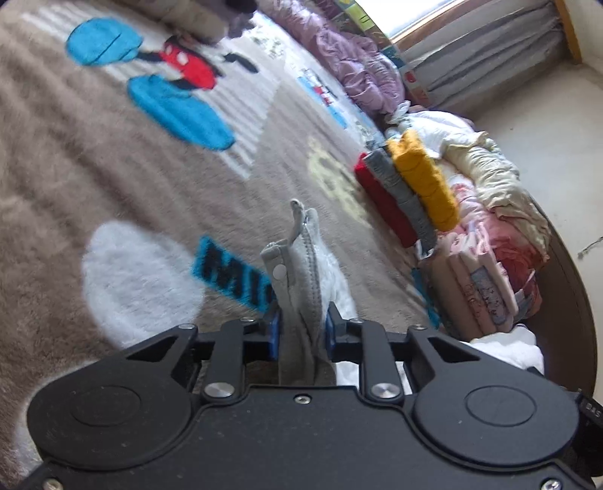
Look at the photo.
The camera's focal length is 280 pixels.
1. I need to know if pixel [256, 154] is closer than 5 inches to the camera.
nope
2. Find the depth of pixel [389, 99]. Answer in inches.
50.4 inches
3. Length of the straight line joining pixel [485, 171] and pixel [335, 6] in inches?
49.3 inches
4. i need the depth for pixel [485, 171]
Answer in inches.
30.2 inches
